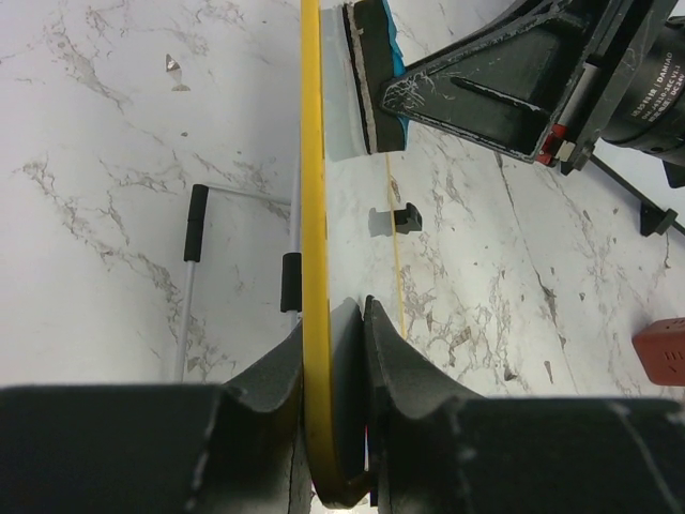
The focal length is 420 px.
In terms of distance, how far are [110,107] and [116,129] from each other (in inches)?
0.64

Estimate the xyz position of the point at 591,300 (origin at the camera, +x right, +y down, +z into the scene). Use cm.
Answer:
(25.5, 4.4, 43.6)

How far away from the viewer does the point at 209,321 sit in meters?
0.27

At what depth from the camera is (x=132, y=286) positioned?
0.851 feet

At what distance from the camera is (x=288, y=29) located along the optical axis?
1.198 ft

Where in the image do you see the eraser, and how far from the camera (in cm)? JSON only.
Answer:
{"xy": [377, 66], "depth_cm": 20.4}

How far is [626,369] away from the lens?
0.43m

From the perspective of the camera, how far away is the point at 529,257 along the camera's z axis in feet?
1.36

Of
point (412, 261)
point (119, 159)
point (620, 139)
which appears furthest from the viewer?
point (412, 261)

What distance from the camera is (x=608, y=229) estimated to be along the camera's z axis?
48.2 centimetres

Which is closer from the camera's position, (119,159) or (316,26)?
(316,26)

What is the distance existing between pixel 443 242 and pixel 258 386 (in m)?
0.32

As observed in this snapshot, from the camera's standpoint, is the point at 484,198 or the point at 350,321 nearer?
the point at 350,321

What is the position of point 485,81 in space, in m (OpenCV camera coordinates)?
(0.067, -0.087, 0.205)

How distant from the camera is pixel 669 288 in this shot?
502 millimetres

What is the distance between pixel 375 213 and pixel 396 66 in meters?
0.07

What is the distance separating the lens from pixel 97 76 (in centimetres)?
28.5

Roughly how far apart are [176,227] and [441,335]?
0.22 metres
